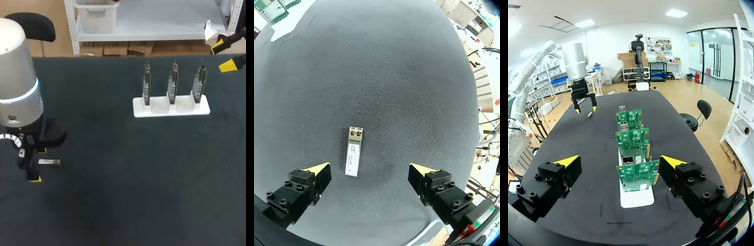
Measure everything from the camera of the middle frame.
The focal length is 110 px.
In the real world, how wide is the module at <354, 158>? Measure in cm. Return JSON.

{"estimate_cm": 1.4}

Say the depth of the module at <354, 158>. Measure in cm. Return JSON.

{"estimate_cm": 11.3}

